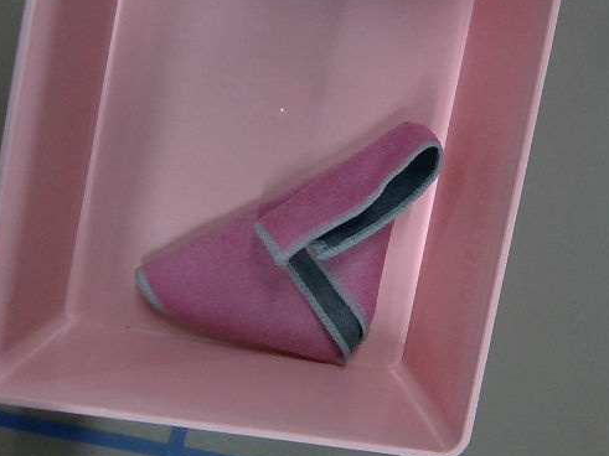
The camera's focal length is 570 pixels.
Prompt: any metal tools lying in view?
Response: No, none visible.

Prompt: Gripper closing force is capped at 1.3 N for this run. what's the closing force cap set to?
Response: 1.3 N

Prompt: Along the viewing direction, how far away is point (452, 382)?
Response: roughly 12.4 inches

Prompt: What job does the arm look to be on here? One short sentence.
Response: It looks like a cloth handling job, either picking it from a pink bin or placing it there.

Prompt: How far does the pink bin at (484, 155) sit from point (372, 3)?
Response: roughly 5.0 inches

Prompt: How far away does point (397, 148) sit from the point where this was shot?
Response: roughly 13.5 inches

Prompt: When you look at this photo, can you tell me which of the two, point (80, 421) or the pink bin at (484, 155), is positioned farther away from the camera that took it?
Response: point (80, 421)

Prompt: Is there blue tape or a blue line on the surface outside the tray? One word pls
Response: Yes

